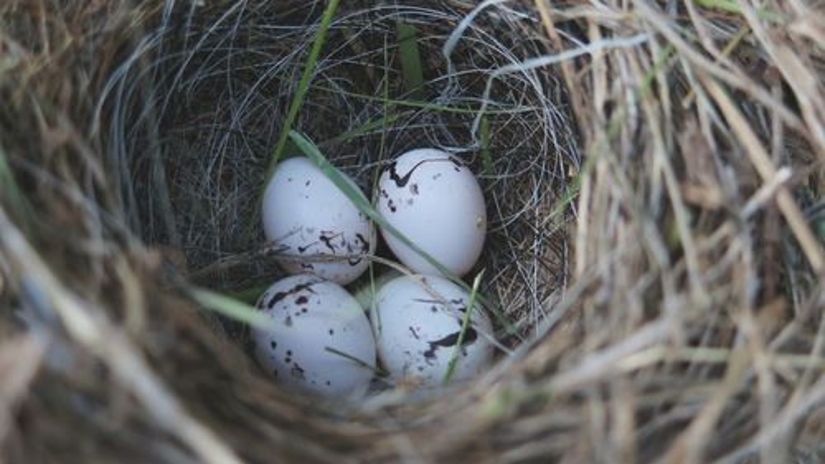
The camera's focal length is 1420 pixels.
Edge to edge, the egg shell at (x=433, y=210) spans 1.6 cm.
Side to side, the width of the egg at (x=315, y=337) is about 1.5 cm.
